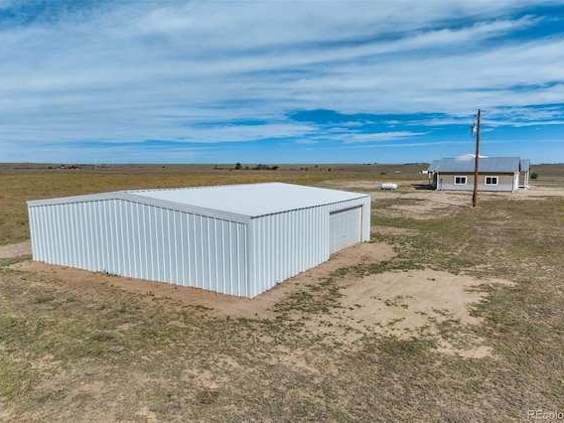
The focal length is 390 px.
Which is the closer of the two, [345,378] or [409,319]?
[345,378]

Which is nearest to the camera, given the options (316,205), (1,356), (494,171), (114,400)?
(114,400)

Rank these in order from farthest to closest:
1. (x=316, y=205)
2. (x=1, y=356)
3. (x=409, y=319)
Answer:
1. (x=316, y=205)
2. (x=409, y=319)
3. (x=1, y=356)

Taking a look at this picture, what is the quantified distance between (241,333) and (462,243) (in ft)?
42.0

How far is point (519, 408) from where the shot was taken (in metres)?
5.86

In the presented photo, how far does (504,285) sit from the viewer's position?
11.7m

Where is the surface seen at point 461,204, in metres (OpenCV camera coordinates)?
(14.89, -0.61, 32.88)

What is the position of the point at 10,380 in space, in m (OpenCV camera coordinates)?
(-4.55, 2.84, 6.47)

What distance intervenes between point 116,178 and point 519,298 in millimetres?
74104

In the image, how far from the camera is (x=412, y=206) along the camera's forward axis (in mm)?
31675

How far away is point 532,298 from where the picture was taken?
415 inches

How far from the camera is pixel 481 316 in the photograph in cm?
932

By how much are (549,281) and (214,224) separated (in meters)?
10.2

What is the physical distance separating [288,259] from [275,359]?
531 cm

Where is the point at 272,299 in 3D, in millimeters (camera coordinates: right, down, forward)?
(-256, 2359, 10504)

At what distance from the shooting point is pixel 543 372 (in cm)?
682

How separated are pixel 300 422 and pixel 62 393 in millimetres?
3787

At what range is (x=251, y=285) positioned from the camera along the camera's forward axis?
34.5ft

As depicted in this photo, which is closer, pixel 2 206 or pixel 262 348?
pixel 262 348

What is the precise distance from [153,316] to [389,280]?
707 centimetres

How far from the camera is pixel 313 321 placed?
9.03 m

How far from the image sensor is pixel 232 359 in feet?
23.6

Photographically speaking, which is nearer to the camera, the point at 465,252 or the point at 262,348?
the point at 262,348
